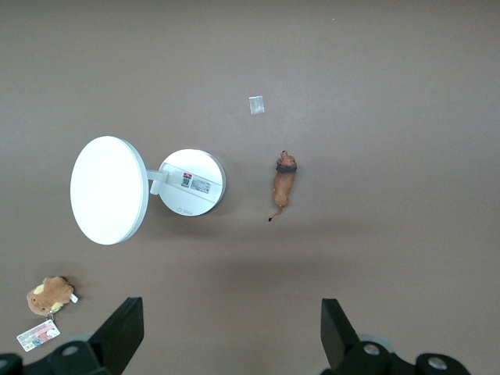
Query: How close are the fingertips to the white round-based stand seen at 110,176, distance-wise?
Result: 0.222 m
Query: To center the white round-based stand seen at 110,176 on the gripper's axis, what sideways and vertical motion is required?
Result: 0.140 m to the left / 0.064 m up
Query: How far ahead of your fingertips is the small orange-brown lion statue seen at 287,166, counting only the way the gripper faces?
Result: 0.316 m
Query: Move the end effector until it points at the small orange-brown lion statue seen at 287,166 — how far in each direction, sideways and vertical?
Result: 0.064 m to the right / 0.074 m up
